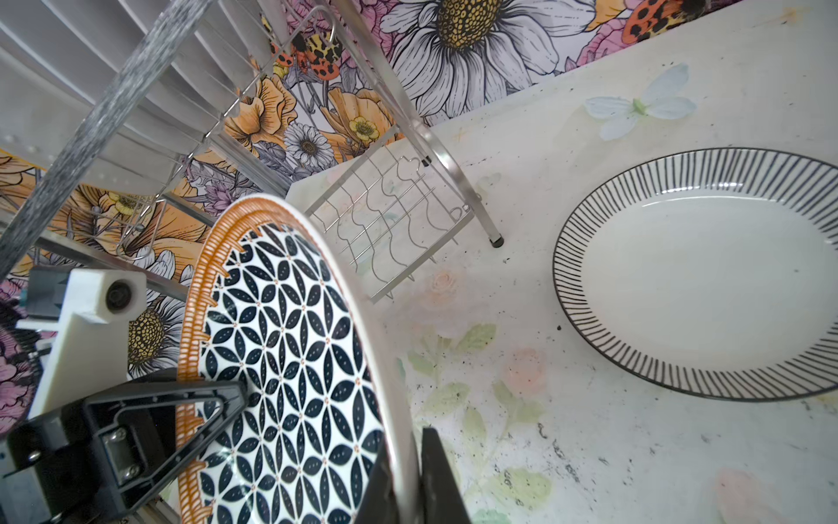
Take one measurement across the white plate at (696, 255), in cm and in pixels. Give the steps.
Actual size ≈ 21.2 cm
Edges: (695, 151), (695, 394)
Size in the image = 394 - 151 = 243 px
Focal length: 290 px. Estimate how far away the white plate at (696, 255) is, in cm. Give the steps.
Depth = focal length · actual size / size in the image = 290 · 21.2 / 243 = 25.3 cm
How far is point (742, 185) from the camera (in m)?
0.27
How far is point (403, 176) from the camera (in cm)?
55.5
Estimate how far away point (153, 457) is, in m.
0.18
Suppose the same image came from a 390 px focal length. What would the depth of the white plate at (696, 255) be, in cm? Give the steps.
Depth = focal length · actual size / size in the image = 390 · 21.2 / 243 = 34.0 cm
